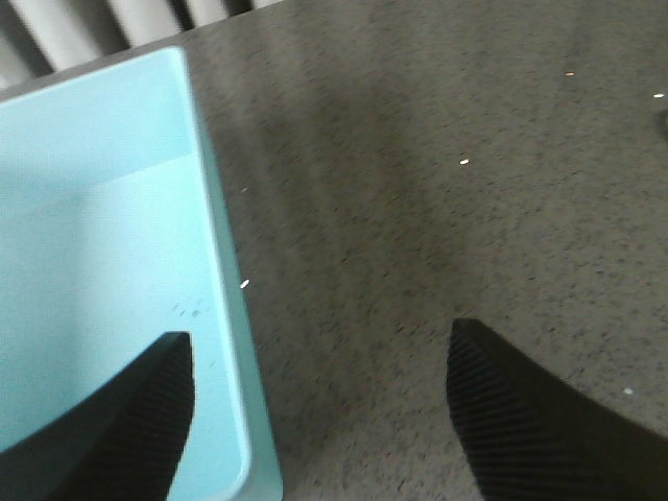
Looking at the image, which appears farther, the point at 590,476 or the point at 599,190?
the point at 599,190

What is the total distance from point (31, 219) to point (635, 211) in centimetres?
48.6

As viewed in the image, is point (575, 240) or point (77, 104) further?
point (77, 104)

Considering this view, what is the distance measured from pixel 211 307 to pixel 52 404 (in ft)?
0.397

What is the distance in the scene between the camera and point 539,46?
47.9 cm

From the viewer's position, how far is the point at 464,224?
1.253 feet

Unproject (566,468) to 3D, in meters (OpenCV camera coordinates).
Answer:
(0.031, 0.032, 0.069)

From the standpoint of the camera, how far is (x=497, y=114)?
1.443 feet

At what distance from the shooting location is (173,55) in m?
0.396

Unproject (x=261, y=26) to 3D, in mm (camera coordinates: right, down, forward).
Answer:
(-82, -224, 573)

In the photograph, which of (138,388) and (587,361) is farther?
(587,361)

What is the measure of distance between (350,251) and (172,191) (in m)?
0.171

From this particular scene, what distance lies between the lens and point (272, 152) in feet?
1.503

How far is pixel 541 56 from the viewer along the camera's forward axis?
470mm

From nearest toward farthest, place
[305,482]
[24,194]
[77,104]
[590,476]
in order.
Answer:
[590,476] → [305,482] → [77,104] → [24,194]

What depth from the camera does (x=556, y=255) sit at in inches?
13.99

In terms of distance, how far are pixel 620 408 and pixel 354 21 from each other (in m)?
0.437

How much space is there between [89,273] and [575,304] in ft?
1.175

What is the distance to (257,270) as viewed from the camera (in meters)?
0.389

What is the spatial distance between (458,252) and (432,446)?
13.4 centimetres

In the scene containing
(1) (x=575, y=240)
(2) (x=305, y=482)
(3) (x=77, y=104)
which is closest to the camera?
(2) (x=305, y=482)

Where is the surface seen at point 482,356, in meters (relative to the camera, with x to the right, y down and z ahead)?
(0.027, 0.024, 0.095)

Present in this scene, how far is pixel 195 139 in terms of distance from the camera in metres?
0.339
